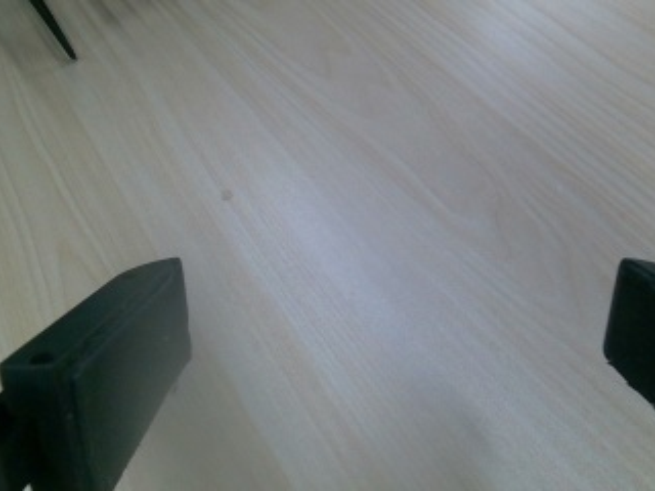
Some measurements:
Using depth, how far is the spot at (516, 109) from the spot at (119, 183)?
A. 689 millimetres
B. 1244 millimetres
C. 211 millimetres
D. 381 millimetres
C.
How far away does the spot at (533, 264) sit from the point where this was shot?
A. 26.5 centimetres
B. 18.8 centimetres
B.
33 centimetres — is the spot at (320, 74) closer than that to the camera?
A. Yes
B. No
A.
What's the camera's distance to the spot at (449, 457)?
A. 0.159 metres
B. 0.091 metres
A.
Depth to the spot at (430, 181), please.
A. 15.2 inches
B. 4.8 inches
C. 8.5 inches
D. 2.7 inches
C.
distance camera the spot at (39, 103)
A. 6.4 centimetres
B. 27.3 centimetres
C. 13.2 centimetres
B.
